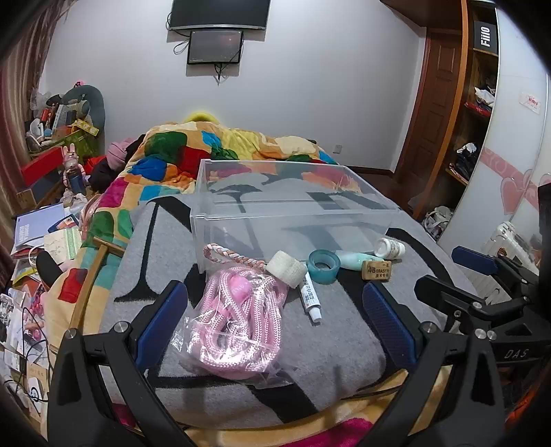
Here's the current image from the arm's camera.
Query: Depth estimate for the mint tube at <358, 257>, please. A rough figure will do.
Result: 25 centimeters
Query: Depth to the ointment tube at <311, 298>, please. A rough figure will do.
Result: 19 centimeters
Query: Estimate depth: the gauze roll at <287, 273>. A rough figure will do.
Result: 19 centimeters
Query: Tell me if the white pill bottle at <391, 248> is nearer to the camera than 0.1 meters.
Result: Nope
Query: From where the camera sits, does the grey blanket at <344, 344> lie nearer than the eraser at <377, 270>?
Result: Yep
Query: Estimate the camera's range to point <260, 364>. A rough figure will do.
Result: 13 centimeters
